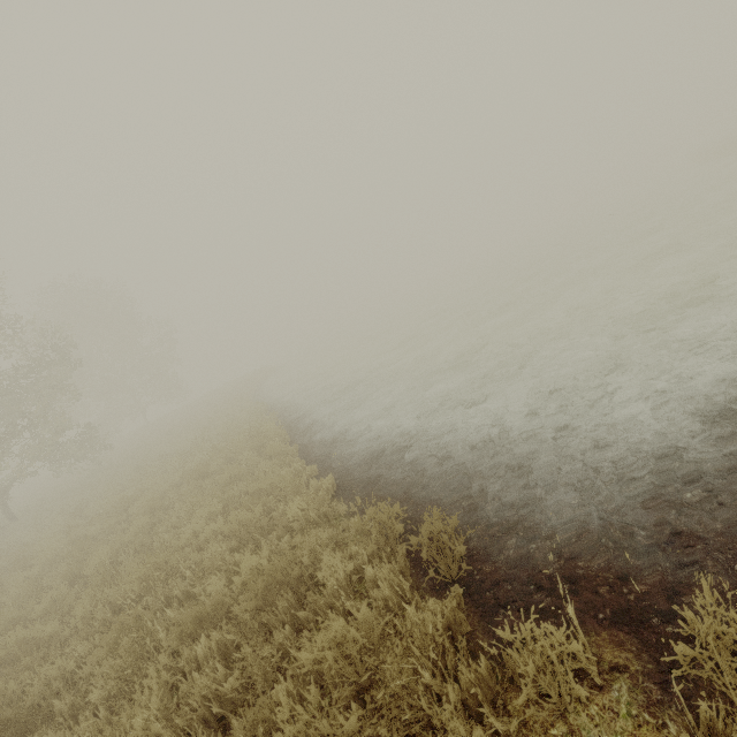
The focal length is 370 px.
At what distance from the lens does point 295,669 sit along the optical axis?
3.19 meters

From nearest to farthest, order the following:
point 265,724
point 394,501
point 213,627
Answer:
point 265,724, point 213,627, point 394,501

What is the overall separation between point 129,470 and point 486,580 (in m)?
18.0

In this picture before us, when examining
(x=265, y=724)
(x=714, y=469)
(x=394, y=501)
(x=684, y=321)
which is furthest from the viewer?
(x=684, y=321)

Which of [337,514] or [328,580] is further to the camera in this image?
[337,514]

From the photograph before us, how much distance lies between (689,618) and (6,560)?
50.6ft

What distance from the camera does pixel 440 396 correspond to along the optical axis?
897 centimetres

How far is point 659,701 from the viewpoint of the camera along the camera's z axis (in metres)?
2.18

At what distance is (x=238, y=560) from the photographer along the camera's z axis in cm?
521

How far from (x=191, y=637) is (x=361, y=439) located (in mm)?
4918

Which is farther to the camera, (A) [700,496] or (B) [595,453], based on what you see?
(B) [595,453]

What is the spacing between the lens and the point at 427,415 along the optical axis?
8.15 meters

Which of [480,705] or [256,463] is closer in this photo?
[480,705]

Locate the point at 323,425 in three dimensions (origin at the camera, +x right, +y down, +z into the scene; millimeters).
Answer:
(-1354, 1697, 10969)

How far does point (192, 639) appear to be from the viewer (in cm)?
462

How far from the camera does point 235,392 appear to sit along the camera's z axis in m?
29.8

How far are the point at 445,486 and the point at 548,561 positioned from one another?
195 centimetres

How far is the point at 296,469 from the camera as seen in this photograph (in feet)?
26.2

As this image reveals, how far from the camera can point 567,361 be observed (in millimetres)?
7656

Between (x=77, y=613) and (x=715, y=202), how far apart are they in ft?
85.0

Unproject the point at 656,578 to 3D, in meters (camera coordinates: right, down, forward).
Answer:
(2.22, 1.62, 2.84)

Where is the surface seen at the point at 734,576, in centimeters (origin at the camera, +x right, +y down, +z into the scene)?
(260, 148, 262)

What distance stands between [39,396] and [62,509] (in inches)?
207
